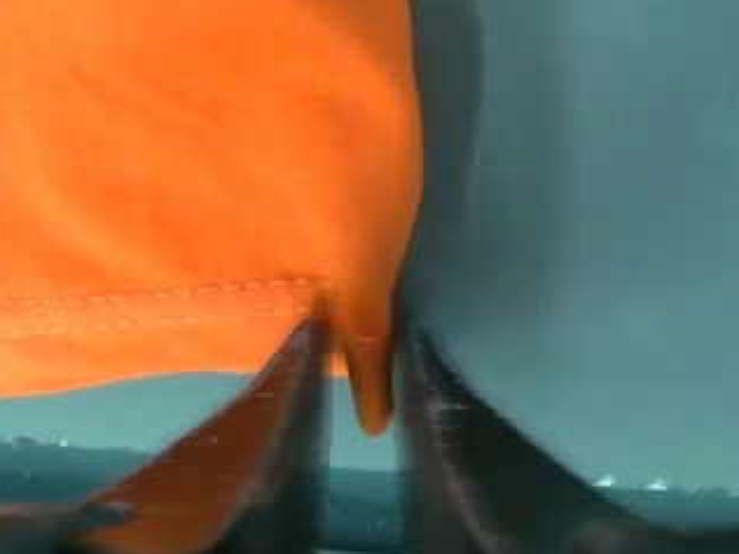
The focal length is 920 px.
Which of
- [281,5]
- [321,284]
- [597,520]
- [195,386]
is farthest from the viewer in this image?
[195,386]

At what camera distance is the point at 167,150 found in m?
0.13

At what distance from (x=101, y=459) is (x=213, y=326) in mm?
52

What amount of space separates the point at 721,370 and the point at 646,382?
0.038 ft

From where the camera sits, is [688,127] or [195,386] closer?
[688,127]

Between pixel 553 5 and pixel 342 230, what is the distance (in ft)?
0.14

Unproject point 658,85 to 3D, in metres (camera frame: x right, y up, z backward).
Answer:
(0.039, 0.026, -0.122)

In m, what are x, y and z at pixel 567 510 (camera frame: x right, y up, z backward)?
(0.016, -0.019, -0.075)

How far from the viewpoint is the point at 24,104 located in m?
0.13

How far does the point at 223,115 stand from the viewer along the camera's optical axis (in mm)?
129

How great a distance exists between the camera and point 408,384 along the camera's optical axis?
0.12m

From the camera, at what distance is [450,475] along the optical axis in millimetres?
86

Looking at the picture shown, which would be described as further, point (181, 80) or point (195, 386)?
point (195, 386)

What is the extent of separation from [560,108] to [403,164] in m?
0.02

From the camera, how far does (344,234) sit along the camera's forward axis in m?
0.14

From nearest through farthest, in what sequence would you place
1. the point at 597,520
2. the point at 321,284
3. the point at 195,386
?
the point at 597,520, the point at 321,284, the point at 195,386

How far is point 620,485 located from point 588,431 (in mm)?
12

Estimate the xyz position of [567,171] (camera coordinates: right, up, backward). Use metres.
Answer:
(0.028, 0.015, -0.131)

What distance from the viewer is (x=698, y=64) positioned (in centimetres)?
11.9

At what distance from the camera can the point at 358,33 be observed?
0.12 m

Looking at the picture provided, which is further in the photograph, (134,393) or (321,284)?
(134,393)

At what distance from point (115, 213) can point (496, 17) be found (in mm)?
64

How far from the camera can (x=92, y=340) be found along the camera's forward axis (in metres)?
0.15
